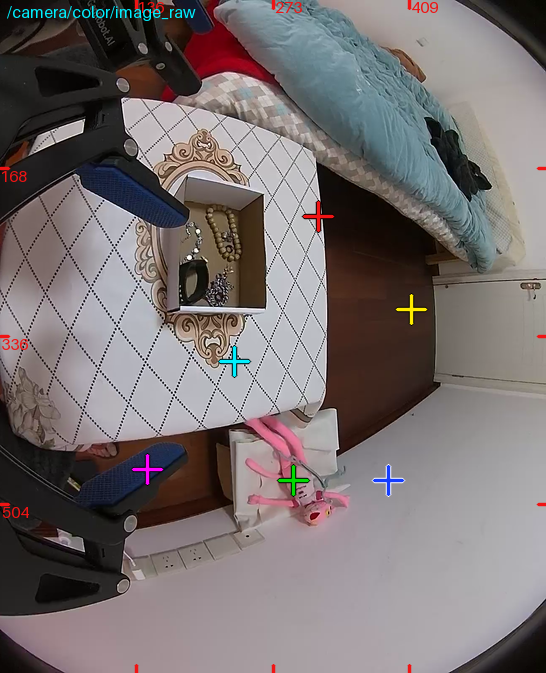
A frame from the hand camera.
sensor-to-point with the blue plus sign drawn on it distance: 0.81 meters.
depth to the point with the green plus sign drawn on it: 0.74 meters.
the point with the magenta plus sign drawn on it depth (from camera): 0.08 meters.
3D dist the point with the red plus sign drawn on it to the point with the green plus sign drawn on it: 0.76 meters.
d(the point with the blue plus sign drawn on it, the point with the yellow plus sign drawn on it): 1.25 meters.
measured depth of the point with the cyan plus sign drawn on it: 0.41 meters.
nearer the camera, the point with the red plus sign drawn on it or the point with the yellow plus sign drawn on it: The point with the red plus sign drawn on it.
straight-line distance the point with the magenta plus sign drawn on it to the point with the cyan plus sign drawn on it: 0.32 meters.
